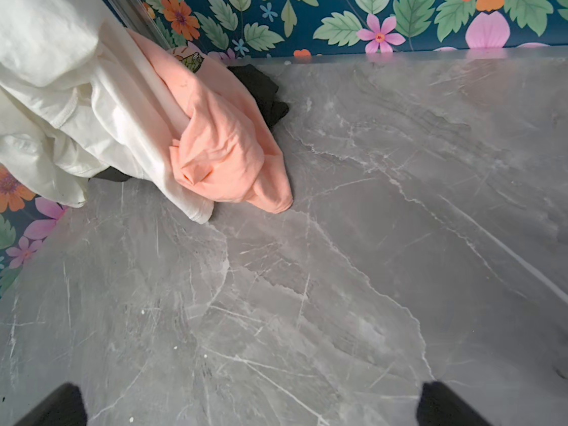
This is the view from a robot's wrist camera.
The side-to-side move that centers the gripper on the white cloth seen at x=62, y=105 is 0.178 m to the left.
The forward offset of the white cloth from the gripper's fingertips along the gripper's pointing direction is 0.280 m.
